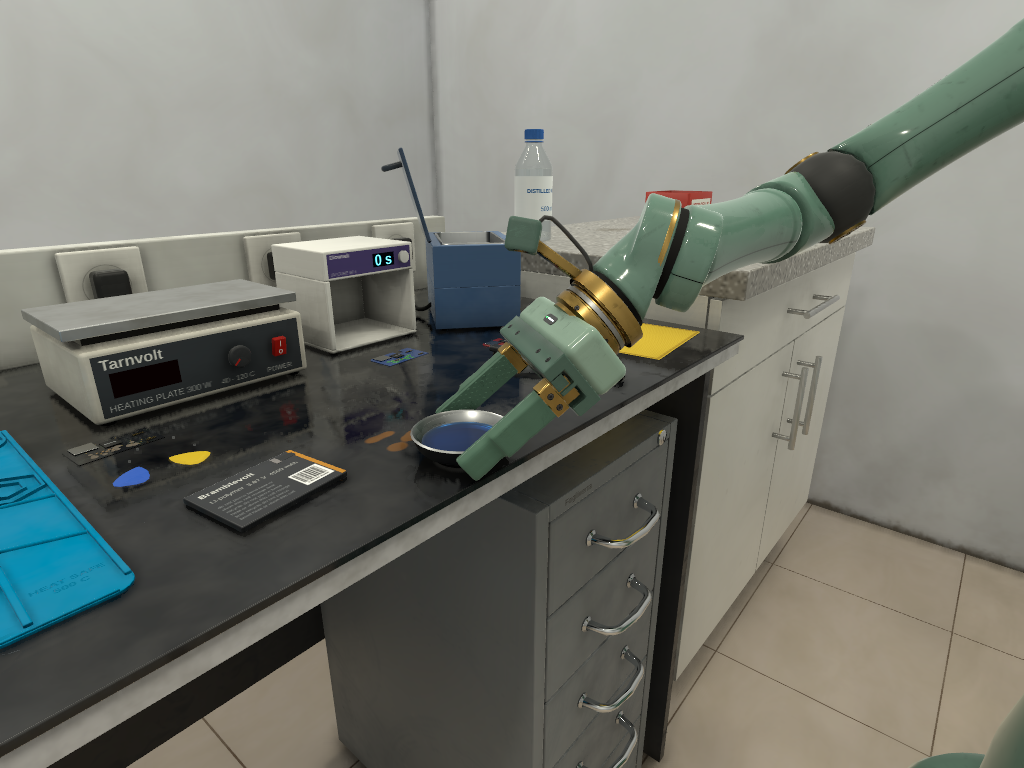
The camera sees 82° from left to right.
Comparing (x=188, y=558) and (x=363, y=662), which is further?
(x=363, y=662)

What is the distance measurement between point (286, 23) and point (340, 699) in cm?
202.1

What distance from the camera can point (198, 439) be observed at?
0.487m

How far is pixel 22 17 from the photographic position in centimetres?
147.6

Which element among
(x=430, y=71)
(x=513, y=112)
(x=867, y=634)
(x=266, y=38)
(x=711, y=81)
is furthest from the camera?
(x=430, y=71)

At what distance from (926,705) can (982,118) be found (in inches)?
45.60

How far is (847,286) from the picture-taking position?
1.405m

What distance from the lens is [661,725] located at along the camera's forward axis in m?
1.043

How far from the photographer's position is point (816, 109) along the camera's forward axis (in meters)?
1.601

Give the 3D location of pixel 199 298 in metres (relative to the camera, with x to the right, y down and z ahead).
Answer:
(-0.313, -0.086, 0.595)

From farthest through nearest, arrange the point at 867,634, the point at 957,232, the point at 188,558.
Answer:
the point at 957,232 > the point at 867,634 > the point at 188,558

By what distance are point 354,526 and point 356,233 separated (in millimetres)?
683

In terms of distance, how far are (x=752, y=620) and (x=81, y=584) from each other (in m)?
1.426

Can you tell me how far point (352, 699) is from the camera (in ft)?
3.356

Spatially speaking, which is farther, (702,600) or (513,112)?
(513,112)

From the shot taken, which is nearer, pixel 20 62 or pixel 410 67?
pixel 20 62

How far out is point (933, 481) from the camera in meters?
1.653

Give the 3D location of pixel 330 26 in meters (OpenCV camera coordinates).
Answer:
(-0.635, -1.251, 2.078)

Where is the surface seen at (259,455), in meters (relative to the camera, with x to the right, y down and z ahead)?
(-0.196, 0.055, 0.460)

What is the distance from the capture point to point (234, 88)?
188.5 centimetres

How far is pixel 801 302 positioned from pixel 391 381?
0.859 metres

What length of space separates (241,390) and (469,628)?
1.288 ft

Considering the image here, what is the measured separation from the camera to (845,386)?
173.6 cm
